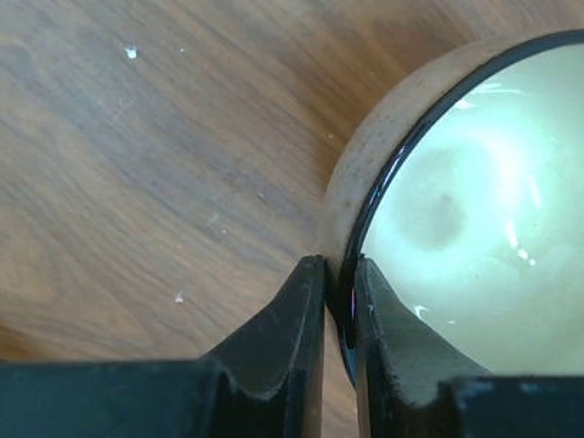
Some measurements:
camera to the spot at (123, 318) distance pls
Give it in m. 0.293
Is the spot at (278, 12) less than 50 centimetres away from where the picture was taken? Yes
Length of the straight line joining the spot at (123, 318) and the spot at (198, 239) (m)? 0.057
